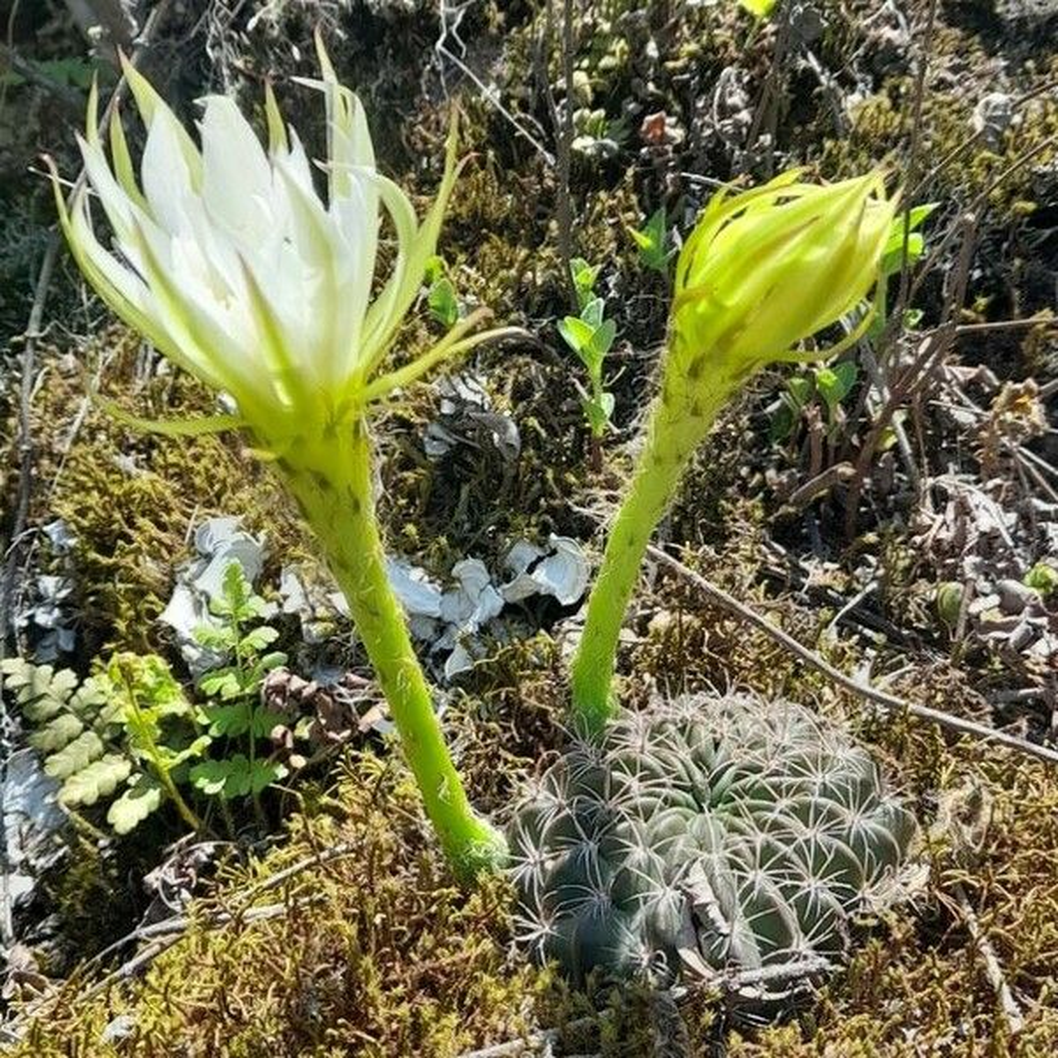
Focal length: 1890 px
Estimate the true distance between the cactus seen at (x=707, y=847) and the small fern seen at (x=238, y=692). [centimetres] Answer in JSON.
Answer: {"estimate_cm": 12.3}
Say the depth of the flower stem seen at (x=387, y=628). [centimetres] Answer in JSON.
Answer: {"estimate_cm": 34.9}
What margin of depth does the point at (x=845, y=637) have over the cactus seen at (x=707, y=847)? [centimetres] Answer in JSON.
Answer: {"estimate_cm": 8.8}
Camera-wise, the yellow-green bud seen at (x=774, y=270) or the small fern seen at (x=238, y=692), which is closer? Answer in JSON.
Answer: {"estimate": "yellow-green bud"}
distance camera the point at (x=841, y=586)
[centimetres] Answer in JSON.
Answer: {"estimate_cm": 46.3}
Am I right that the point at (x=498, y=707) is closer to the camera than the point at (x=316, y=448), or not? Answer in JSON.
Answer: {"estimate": false}
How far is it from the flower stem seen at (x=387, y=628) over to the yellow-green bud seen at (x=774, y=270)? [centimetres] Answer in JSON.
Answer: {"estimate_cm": 9.6}
